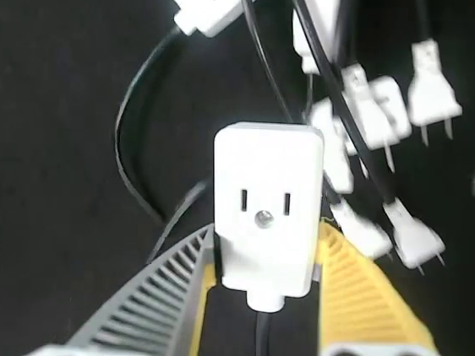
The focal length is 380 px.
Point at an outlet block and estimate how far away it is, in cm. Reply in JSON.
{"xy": [268, 200], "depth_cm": 11.7}
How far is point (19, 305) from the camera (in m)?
0.264
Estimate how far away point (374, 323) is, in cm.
8.7
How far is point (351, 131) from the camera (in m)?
0.187
